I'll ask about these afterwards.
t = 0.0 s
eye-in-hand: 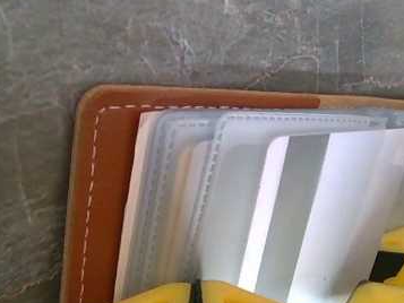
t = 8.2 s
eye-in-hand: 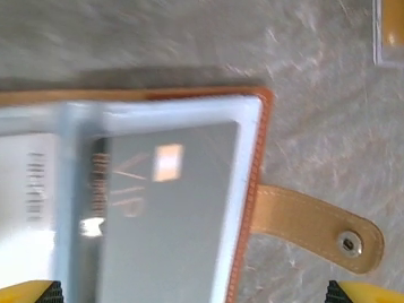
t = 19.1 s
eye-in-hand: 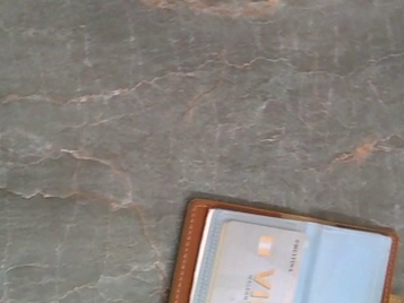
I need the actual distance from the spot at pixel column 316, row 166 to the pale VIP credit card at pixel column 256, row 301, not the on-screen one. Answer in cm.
8.6 cm.
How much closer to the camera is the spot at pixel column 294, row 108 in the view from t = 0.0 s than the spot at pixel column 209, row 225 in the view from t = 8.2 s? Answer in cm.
5.3 cm.
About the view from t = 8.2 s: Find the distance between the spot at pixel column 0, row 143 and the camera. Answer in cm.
9.6 cm.
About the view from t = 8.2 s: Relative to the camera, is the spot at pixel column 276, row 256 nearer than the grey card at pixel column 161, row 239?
No.
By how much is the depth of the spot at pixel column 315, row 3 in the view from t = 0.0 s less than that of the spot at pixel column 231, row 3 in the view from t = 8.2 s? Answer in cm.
4.4 cm.
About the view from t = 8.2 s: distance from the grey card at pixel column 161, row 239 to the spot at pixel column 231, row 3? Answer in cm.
7.9 cm.
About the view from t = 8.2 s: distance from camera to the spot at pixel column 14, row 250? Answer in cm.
10.7 cm.
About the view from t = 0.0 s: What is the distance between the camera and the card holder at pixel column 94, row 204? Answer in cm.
7.9 cm.
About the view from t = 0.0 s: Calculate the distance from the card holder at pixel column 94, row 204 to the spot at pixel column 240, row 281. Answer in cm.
4.1 cm.
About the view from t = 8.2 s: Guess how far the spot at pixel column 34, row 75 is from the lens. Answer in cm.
10.6 cm.
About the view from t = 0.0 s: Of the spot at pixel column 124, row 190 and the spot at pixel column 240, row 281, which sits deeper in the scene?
The spot at pixel column 240, row 281.
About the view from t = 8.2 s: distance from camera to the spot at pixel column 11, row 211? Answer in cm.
10.3 cm.
